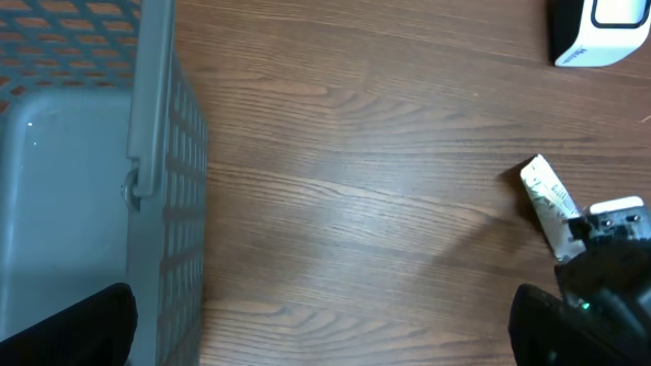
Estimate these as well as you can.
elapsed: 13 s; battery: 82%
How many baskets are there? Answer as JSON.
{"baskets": 1}
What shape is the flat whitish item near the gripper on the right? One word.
Rectangular
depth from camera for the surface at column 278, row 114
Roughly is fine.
~459 mm.
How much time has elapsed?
13 s
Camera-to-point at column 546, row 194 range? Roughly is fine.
~446 mm.
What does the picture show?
A grey-blue plastic basket with perforated sides stands on a brown wood-grain surface, with a small whitish item near dark gripper parts on the right and a white and black object at the top right.
